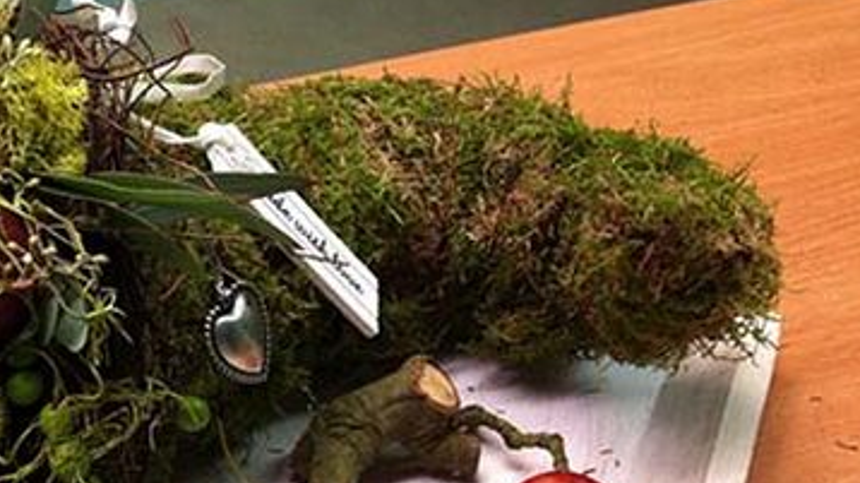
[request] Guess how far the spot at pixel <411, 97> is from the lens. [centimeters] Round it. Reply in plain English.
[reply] The camera is separated from the spot at pixel <411, 97> by 99 centimeters.
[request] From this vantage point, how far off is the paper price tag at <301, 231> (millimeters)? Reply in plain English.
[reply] The camera sees the paper price tag at <301, 231> at a depth of 875 millimeters.
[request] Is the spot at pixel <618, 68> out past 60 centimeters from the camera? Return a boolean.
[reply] true
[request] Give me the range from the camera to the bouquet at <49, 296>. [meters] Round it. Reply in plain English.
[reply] Looking through the camera, the bouquet at <49, 296> is about 0.76 meters away.
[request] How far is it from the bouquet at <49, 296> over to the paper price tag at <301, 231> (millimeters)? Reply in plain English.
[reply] The paper price tag at <301, 231> lies at a distance from the bouquet at <49, 296> of about 154 millimeters.
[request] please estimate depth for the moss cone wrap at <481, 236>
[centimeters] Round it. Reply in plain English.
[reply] From the lens, the moss cone wrap at <481, 236> is about 95 centimeters away.
